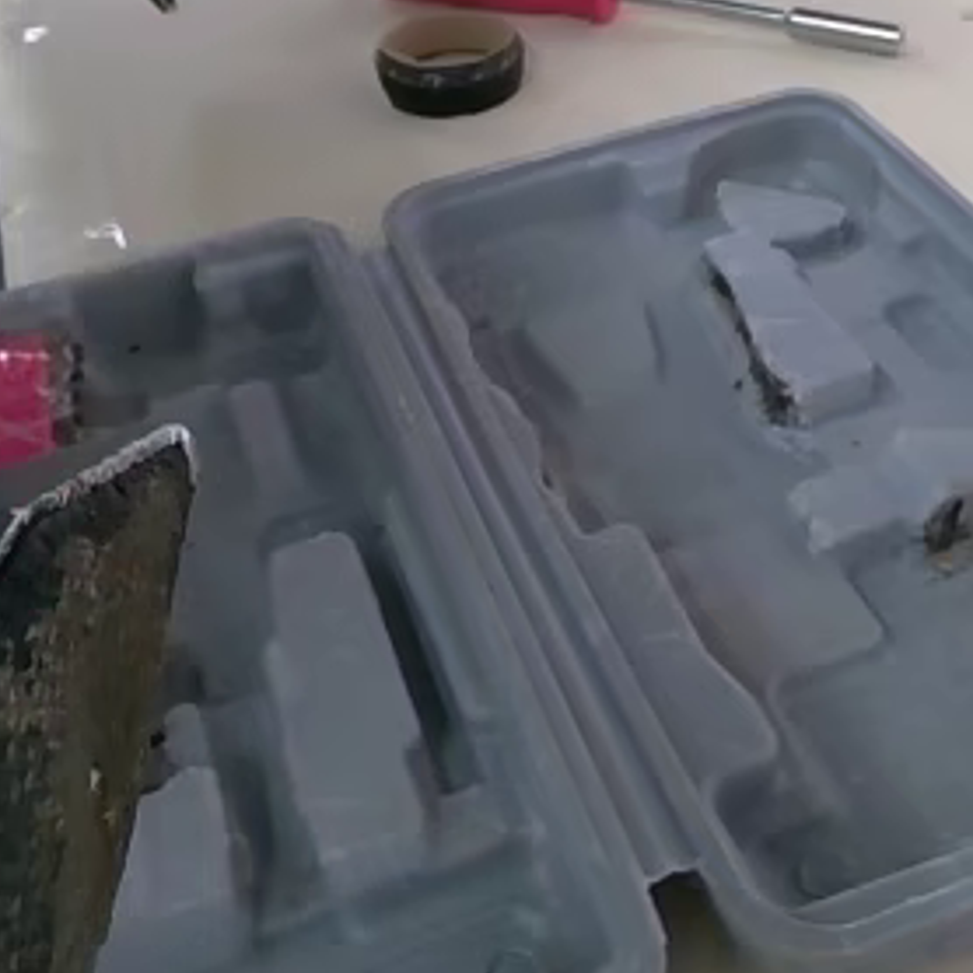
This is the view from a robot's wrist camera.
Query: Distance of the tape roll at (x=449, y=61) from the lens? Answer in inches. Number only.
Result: 15.5
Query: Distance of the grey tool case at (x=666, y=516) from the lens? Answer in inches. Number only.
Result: 10.3
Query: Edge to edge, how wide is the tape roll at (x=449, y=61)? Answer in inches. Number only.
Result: 1.7
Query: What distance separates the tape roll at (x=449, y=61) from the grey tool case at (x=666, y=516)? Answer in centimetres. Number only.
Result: 18.5
